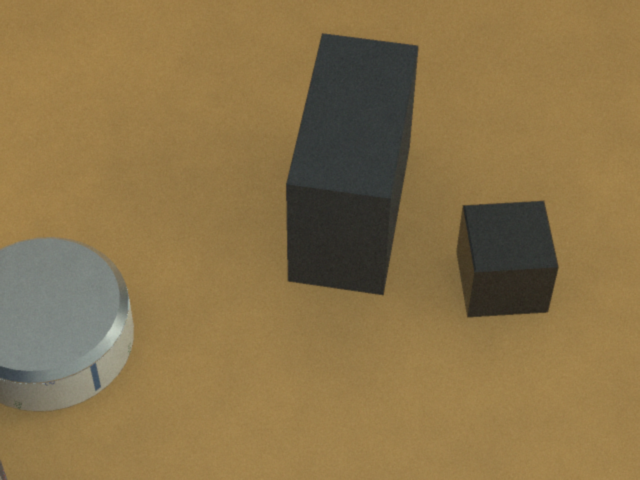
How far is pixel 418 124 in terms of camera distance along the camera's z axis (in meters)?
0.827

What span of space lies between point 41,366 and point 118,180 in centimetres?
14.6

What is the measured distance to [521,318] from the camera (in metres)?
0.750

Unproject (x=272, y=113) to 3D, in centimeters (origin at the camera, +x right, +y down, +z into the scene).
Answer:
(-2.7, -7.1, 83.1)

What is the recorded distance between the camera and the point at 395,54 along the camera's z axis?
0.747 m

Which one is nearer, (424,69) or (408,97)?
(408,97)

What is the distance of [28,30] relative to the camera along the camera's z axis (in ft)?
2.850

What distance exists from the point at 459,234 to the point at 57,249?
0.203m

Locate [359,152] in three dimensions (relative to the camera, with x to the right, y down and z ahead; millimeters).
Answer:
(19, -42, 708)

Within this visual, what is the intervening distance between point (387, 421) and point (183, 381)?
102 mm

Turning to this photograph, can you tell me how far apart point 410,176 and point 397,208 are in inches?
1.50

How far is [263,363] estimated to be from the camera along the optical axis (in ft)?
2.403

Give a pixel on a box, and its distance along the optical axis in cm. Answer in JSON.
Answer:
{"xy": [350, 163], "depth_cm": 70.4}

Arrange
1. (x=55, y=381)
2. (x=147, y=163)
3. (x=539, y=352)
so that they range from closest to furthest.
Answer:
(x=55, y=381) < (x=539, y=352) < (x=147, y=163)

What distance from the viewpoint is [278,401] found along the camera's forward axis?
0.719 m

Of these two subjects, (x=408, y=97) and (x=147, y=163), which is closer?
(x=408, y=97)

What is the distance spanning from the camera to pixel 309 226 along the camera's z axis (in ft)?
2.363

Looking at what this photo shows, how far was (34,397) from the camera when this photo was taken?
0.699 metres
